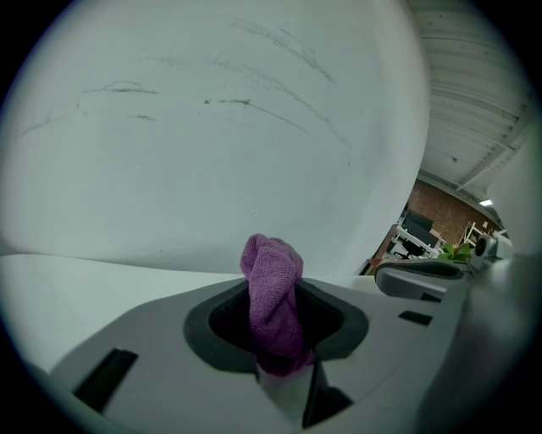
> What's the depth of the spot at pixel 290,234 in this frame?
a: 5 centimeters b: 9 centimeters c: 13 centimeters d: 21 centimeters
d
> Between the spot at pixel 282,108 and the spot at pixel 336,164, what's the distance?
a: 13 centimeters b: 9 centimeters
a
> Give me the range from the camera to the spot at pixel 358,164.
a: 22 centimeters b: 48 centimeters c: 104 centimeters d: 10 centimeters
a
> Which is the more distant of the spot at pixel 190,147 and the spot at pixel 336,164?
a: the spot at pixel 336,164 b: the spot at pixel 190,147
a
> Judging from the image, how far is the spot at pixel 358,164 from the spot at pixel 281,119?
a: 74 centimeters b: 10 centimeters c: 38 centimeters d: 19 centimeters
d
